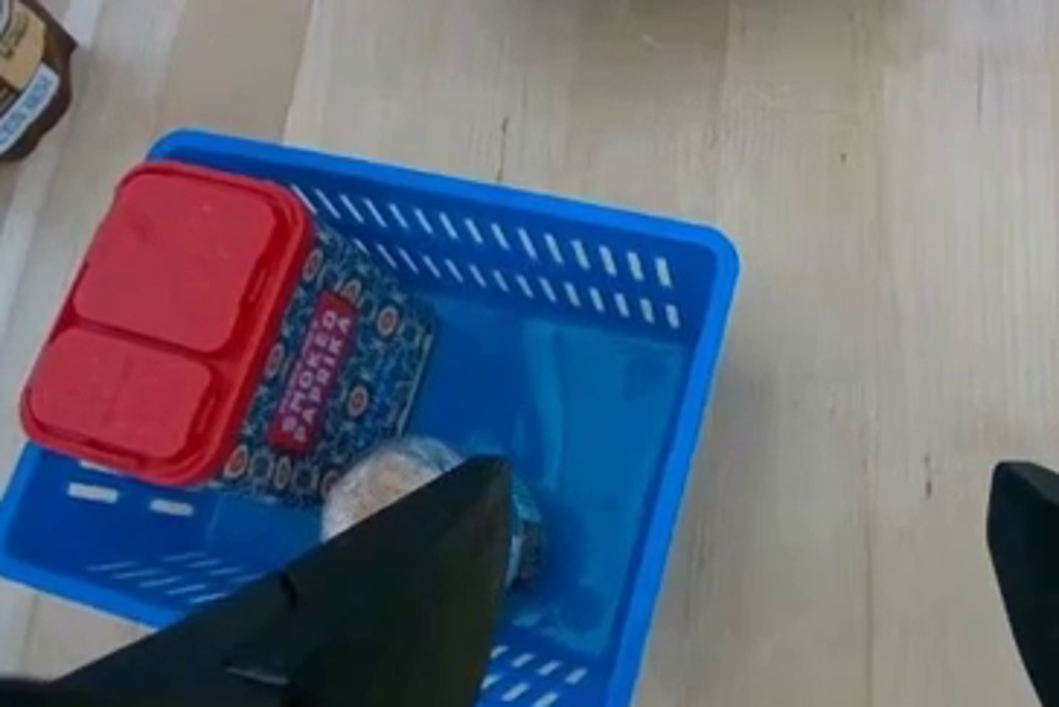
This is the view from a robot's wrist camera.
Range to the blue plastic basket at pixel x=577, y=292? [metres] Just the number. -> 0.249
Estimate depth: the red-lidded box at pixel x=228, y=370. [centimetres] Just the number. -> 19.0
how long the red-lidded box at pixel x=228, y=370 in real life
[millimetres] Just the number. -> 88
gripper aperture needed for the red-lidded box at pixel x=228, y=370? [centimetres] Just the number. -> 6.2
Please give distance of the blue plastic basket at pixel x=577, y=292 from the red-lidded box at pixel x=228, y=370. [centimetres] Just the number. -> 9.0
